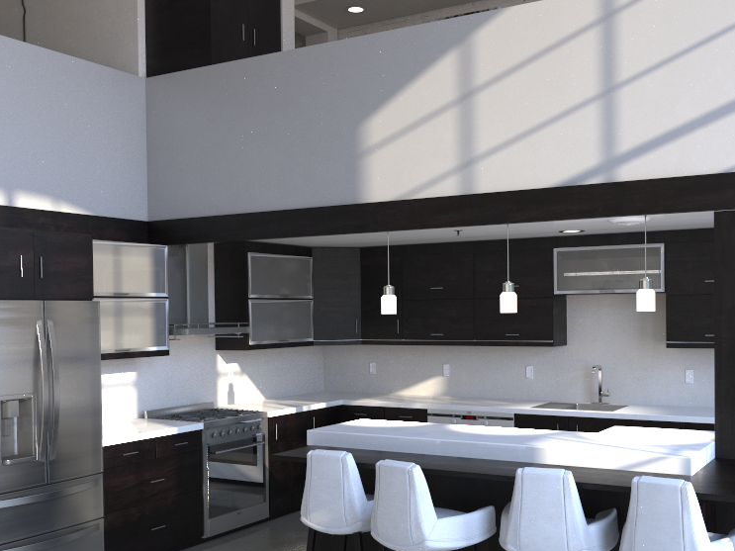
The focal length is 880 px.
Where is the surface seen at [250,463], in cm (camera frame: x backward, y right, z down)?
(-680, -91, 146)

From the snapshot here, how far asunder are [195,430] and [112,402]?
2.32 feet

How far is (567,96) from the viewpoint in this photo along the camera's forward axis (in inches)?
201

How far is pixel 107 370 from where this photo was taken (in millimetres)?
6518

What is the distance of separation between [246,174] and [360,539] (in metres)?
2.91

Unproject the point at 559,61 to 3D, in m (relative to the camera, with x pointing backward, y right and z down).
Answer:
(-5.15, 1.12, -1.24)

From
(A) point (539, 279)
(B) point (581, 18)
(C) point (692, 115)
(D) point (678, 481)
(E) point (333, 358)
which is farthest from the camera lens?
(E) point (333, 358)

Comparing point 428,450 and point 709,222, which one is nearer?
point 428,450

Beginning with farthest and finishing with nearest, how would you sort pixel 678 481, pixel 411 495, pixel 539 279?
pixel 539 279 > pixel 411 495 > pixel 678 481

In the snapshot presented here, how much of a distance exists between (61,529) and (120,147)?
285cm

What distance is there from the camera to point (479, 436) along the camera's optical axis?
4.92m

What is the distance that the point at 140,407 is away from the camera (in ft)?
22.2

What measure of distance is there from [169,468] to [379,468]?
232 cm

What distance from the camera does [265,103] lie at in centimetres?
631

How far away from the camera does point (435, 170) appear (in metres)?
5.57

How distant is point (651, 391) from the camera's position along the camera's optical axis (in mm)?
7061

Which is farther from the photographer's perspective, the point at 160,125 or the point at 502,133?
the point at 160,125

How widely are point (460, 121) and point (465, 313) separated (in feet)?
8.23

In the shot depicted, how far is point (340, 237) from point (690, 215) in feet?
9.18

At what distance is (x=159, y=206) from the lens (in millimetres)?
6838

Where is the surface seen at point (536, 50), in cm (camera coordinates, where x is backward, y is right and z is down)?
(-523, 100, -132)

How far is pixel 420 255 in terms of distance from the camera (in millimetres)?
7878

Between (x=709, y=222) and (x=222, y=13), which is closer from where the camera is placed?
(x=709, y=222)
